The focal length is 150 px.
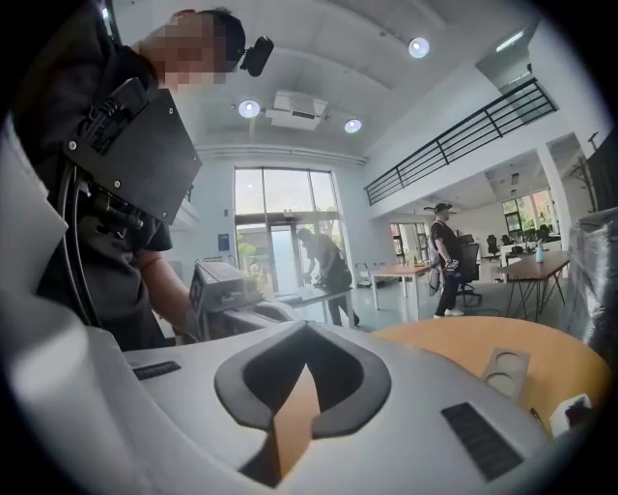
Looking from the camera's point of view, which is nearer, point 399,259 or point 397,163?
point 397,163

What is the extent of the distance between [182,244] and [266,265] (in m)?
3.040

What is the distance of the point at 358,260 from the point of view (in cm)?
601.8

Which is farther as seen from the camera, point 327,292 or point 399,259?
point 399,259

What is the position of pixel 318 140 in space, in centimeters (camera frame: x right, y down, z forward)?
(45.2, -478.9, 579.2)

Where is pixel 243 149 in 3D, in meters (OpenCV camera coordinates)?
(-2.473, -3.696, 4.724)

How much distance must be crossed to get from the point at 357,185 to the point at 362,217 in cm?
167.1

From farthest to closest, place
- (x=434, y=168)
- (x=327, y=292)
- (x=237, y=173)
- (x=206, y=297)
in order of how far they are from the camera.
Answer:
(x=237, y=173) → (x=434, y=168) → (x=327, y=292) → (x=206, y=297)

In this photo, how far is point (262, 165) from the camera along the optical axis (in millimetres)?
5433

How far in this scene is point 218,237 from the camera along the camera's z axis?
4430 mm

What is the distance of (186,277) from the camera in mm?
3840

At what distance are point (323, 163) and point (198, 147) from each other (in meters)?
5.230

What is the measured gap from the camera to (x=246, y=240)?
502.4cm

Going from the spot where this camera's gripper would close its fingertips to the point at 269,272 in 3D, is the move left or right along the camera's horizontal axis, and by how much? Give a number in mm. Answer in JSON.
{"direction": "left", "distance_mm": 1401}

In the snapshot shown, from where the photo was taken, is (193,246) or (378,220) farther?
(378,220)

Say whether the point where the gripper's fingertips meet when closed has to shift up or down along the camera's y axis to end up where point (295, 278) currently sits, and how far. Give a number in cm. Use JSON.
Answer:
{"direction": "down", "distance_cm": 123.2}

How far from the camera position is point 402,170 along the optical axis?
185.73 inches

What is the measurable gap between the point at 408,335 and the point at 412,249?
8.973 meters

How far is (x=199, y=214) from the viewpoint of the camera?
4.231 metres

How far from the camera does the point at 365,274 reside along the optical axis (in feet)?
18.618

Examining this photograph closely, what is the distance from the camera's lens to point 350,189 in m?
6.468

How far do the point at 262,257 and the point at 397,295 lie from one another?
4.707 meters

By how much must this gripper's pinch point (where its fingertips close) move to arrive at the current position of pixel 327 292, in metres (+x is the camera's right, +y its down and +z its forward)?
(0.291, 0.628, 1.940)

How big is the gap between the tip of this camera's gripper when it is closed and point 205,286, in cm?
17.6

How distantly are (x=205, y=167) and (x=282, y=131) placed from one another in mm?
3454

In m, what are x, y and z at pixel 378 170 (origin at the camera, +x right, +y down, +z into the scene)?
(3.177, -3.416, 5.831)

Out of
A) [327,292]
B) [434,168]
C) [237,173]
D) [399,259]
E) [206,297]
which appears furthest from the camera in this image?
[399,259]
